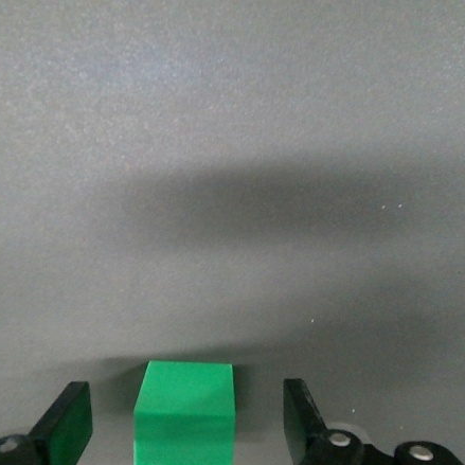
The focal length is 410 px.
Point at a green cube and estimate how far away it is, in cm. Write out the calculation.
Location: (186, 442)
Edges: (134, 426), (235, 429)
Apparent size = √((235 - 134)² + (429 - 426)²) = 101 px
Real size ≈ 3.5 cm
Distance from the camera = focal length × real size / apparent size = 410 × 3.5 / 101 = 14.2 cm
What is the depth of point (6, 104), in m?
0.145
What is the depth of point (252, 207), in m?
0.153
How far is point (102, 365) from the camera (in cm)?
17.0
